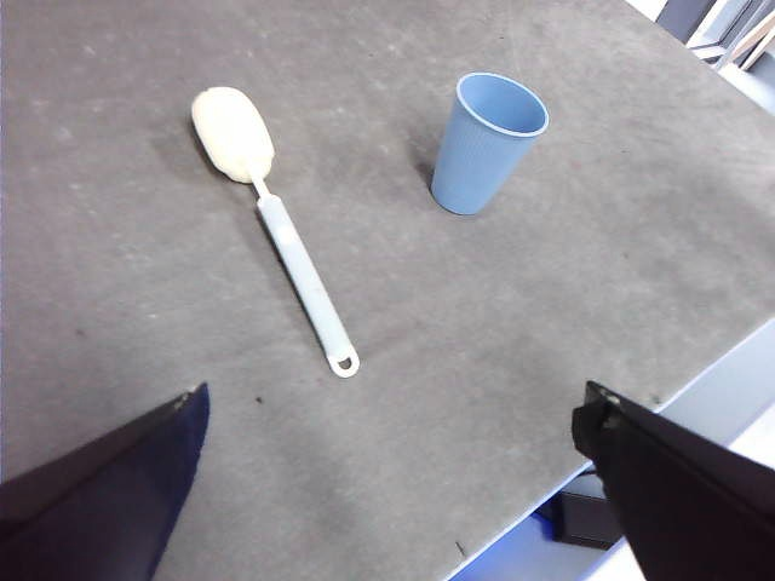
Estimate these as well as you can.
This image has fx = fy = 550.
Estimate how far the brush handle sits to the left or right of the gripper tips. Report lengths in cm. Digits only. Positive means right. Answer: -6.6
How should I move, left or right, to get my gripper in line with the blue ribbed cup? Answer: right
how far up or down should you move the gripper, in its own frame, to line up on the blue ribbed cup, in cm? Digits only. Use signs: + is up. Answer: 0.9
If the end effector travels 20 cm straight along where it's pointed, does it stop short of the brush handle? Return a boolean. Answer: true
